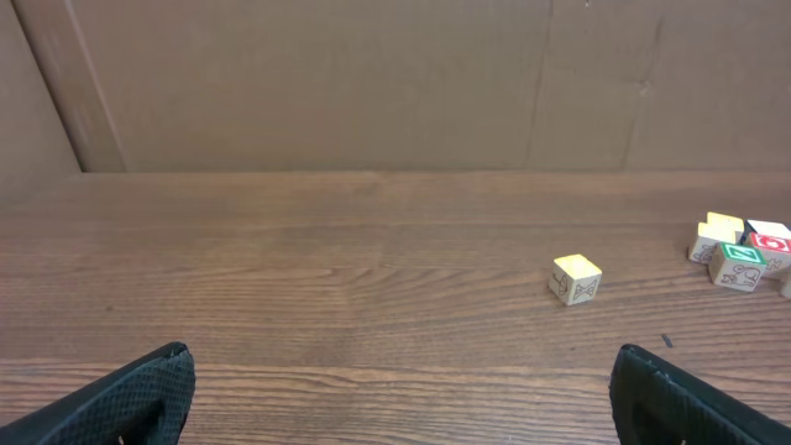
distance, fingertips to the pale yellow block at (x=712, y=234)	42.8 cm
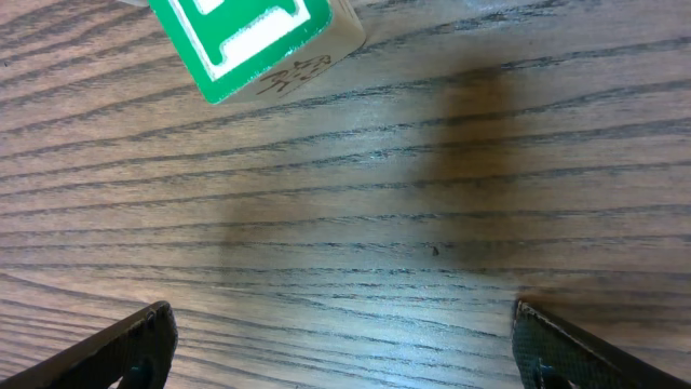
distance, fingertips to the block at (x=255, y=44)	7.1 cm
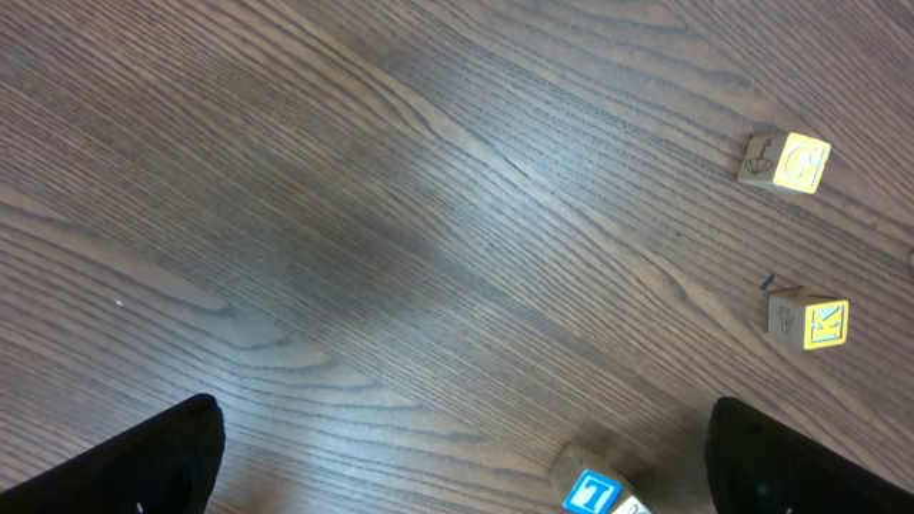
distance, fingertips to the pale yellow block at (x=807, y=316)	29.4 cm
